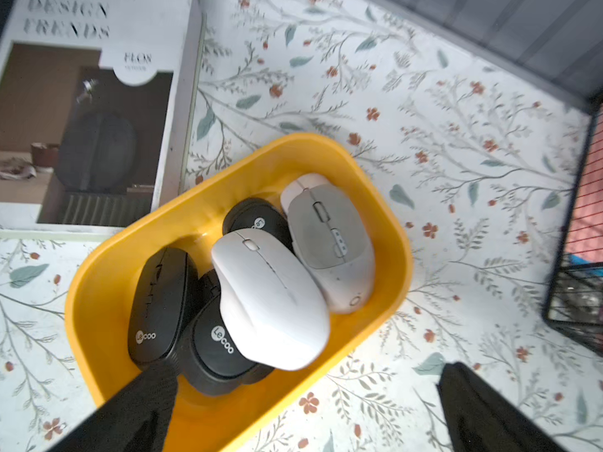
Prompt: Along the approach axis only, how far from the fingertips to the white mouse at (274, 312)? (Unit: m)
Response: 0.077 m

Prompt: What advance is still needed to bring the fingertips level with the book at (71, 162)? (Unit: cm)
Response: 17.8 cm

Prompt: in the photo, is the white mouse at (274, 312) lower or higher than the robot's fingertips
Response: higher

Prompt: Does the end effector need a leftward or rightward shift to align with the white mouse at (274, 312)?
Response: left

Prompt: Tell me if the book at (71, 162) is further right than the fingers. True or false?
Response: false

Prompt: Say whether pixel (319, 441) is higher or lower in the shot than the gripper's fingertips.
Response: lower

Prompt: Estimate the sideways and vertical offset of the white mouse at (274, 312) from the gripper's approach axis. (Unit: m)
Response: 0.026 m left, 0.048 m down

